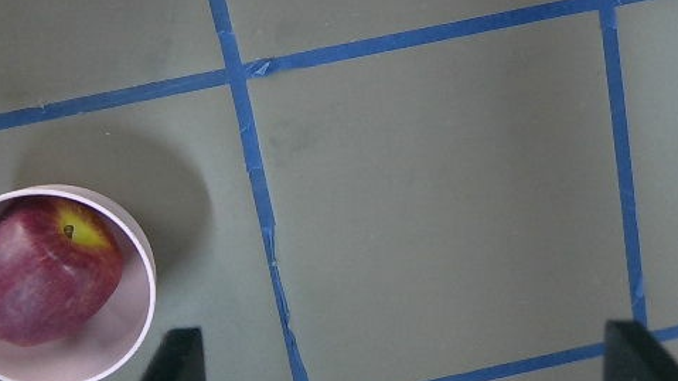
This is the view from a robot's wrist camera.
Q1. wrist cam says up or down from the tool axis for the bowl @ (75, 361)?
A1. Go down.

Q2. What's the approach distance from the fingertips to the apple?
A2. 17.5 cm or so.

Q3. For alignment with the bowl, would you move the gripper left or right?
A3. From what I can see, left.

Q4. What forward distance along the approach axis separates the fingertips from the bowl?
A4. That'd be 20.7 cm.

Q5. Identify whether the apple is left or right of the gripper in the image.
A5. For the apple, it's left.

